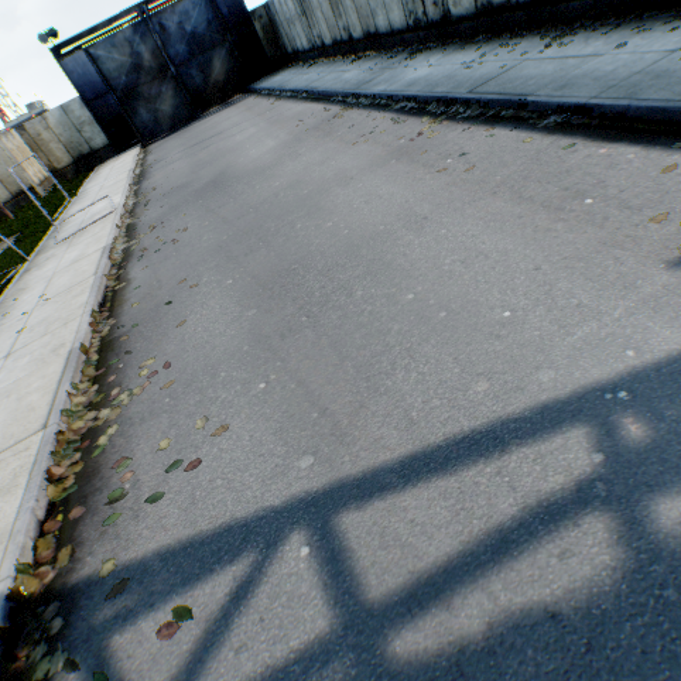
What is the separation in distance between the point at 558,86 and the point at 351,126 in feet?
16.8

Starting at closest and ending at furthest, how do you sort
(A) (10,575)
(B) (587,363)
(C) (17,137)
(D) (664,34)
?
1. (B) (587,363)
2. (A) (10,575)
3. (D) (664,34)
4. (C) (17,137)

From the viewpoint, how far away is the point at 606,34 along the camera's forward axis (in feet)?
25.3

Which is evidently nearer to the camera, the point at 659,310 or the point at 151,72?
the point at 659,310

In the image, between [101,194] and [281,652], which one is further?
[101,194]

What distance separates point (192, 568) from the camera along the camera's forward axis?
10.2 feet

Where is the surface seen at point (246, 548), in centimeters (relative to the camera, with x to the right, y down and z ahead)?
(-64, 140, 307)

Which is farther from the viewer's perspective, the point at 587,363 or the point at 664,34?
the point at 664,34

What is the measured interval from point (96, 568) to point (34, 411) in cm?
278

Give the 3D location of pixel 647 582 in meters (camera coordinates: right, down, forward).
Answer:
(1.40, 1.10, 2.16)

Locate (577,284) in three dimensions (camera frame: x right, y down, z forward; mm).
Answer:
(1932, -464, 3763)

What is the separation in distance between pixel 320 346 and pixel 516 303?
6.02ft

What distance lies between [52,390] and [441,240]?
5091mm

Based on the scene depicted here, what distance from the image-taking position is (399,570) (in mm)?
2604

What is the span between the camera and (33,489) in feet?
13.7

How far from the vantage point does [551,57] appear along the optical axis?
7.95 m

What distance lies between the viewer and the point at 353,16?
1685 cm

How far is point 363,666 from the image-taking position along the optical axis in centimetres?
232

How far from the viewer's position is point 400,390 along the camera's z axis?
3.62 m

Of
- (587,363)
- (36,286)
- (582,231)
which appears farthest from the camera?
(36,286)

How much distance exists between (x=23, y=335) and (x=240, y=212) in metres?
4.47

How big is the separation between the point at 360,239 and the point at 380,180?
6.16 feet

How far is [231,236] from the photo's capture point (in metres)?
8.00
